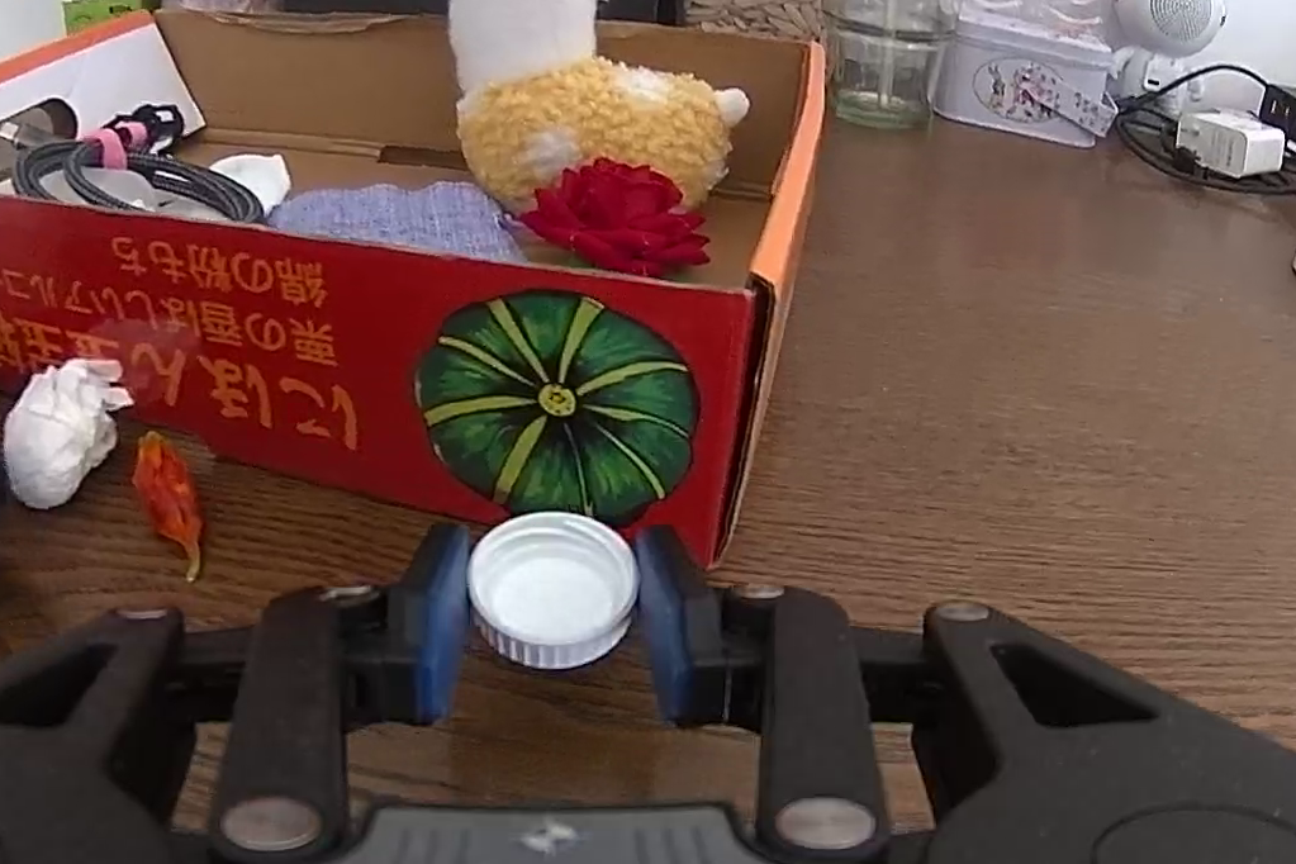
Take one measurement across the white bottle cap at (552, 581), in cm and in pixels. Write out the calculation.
Actual size: about 2.2 cm
Endpoints: (552, 513), (552, 670)
Apparent size = 670 - 513 = 157 px
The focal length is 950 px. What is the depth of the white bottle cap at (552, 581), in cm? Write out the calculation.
Distance = focal length * actual size / apparent size = 950 * 2.2 / 157 = 13.3 cm
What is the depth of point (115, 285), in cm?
21.2
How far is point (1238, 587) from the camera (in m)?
0.188
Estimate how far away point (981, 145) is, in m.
0.487
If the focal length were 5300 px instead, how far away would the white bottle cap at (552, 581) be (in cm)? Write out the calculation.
Distance = focal length * actual size / apparent size = 5300 * 2.2 / 157 = 74.3 cm
